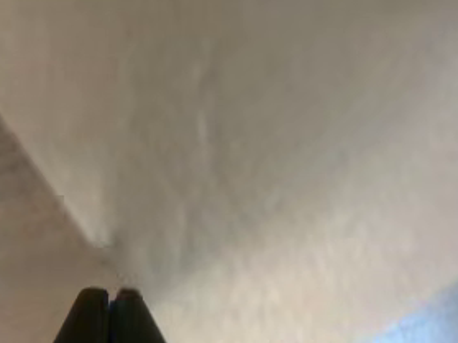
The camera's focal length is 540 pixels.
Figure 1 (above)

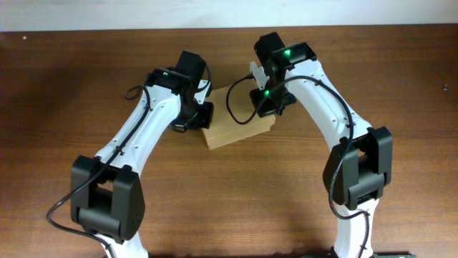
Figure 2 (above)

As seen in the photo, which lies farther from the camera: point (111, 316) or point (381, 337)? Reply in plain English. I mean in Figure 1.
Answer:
My answer is point (381, 337).
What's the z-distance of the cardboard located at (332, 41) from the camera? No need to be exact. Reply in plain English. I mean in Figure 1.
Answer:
The cardboard located at (332, 41) sits about 8in away.
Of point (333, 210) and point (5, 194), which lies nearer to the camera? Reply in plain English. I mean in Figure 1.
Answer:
Point (5, 194) sits closer.
